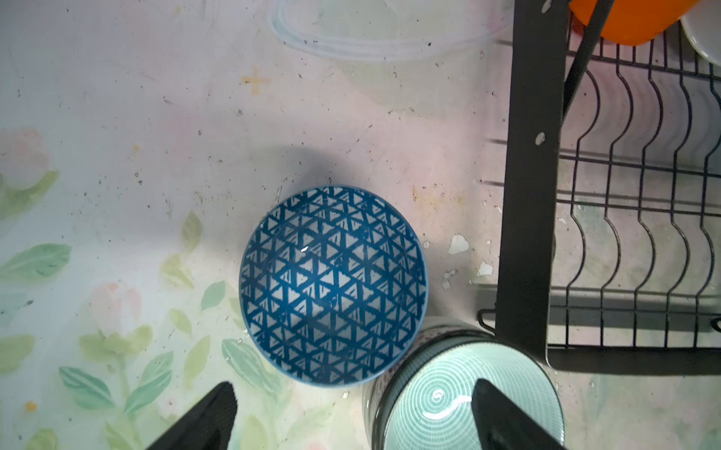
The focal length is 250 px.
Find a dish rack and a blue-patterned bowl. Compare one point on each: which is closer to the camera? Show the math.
Dish rack: at (609, 299), depth ≈ 25.6 cm
Blue-patterned bowl: at (334, 270), depth ≈ 20.4 cm
Depths: 20.4 < 25.6
Answer: blue-patterned bowl
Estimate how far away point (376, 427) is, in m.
0.149
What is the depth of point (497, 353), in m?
0.153
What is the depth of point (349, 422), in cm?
22.9
